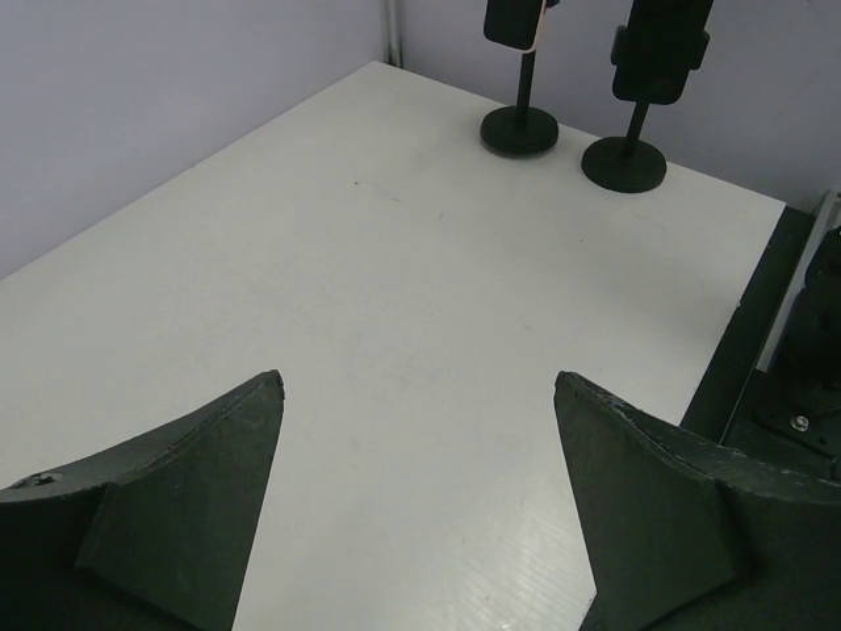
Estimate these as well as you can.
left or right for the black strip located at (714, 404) right
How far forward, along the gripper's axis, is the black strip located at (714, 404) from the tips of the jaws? about 166 mm
